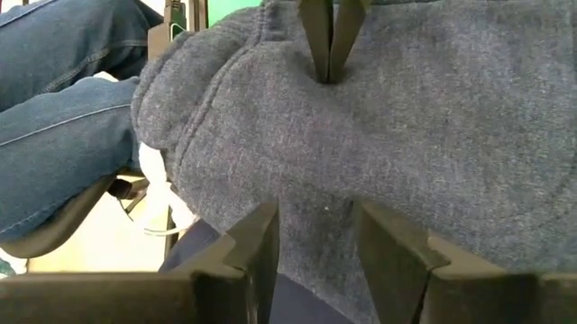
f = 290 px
Okay, how far behind pixel 200,230 does pixel 68,121 sit? In inches, please. Roughly is fine. Digits only. 15
Okay, how far behind pixel 282,131 does pixel 75,105 sit? In inches, please. Roughly is fine. Digits only. 16
Okay, how far behind pixel 436,207 does pixel 46,234 sit? In inches, please. Roughly is fine. Digits only. 19
How far do you reckon pixel 200,230 is from pixel 46,234? In inches, please. Roughly is fine. Digits only. 25
Compute the norm of the vector from pixel 87,162 to pixel 282,131. In inches, please. Roughly is fine. Digits only. 23
What depth would a depth sensor at the camera report for pixel 87,162? In inches, please. Roughly is fine. Digits only. 22
